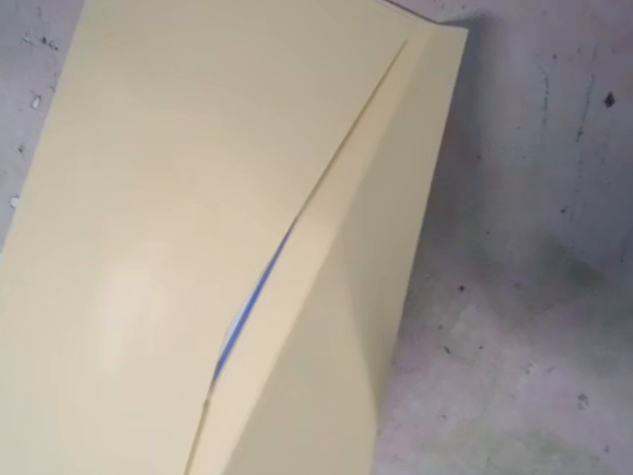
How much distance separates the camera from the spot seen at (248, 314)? 6.3 inches
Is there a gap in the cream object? Yes, a narrow gap runs along it.
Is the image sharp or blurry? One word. Blurry
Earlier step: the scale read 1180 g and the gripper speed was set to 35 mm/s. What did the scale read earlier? 1180 g
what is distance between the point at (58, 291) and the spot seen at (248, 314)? 2.9 inches
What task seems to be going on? Handling or inspecting a folded cream item
